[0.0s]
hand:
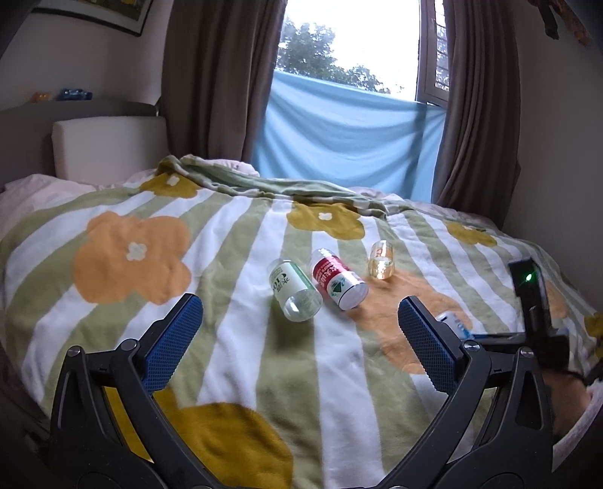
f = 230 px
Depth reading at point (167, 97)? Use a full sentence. The range from the camera to point (167, 97) is 84.0 cm.
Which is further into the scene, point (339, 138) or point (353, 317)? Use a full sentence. Between point (353, 317) and point (339, 138), the one that lies farther from the camera is point (339, 138).
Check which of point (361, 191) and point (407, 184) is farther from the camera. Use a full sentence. Comparing point (407, 184) and point (361, 191), the more distant object is point (407, 184).
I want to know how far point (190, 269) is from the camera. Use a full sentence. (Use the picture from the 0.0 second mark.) Point (190, 269) is at a depth of 43.0 cm.
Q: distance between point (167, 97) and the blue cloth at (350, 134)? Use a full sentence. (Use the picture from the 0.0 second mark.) Measured in 3D, the distance from point (167, 97) to the blue cloth at (350, 134) is 97.6 cm.
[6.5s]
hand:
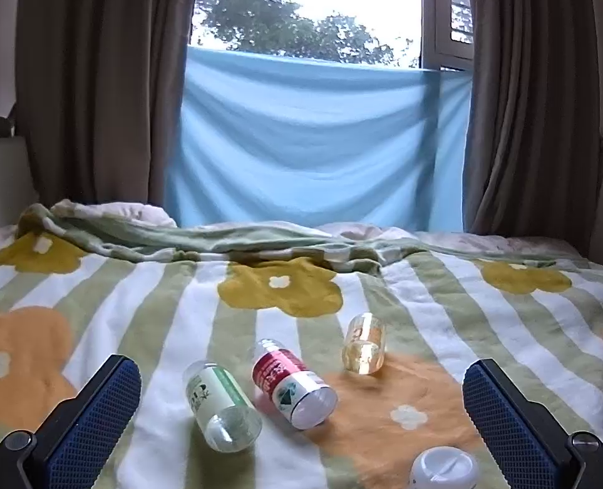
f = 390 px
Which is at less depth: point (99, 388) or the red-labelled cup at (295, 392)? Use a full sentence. Comparing point (99, 388) with the red-labelled cup at (295, 392), the nearer to the camera is point (99, 388).
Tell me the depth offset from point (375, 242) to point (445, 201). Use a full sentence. In this image, point (445, 201) is behind point (375, 242) by roughly 48.6 cm.
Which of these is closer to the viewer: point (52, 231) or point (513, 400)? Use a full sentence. For point (52, 231) versus point (513, 400), closer to the camera is point (513, 400).
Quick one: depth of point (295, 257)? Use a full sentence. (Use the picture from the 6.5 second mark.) The estimated depth of point (295, 257) from the camera is 87.9 cm.
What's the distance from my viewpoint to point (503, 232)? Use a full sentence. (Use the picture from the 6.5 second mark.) Relative to the camera, point (503, 232) sits at a depth of 137.1 cm.
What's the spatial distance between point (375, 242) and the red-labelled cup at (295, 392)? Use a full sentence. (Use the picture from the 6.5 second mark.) Going straight from point (375, 242) to the red-labelled cup at (295, 392) covers 59.7 cm.
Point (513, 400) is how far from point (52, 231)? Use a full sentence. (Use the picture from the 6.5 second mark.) Point (513, 400) lies at a distance from point (52, 231) of about 95.4 cm.
